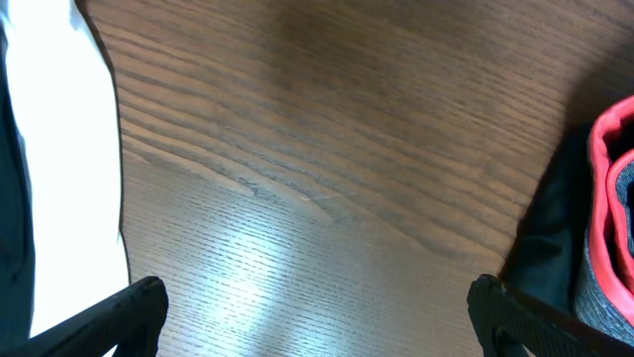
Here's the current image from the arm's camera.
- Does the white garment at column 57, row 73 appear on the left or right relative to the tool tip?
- Left, no doubt.
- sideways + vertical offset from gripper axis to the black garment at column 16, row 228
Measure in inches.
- Move 8.0 inches left and 2.1 inches down.
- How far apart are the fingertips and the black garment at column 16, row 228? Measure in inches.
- Around 9.3 inches to the black garment at column 16, row 228.
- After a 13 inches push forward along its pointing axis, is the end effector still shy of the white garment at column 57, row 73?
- no
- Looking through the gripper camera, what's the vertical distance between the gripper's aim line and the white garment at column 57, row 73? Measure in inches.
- The white garment at column 57, row 73 is 1.7 inches up.
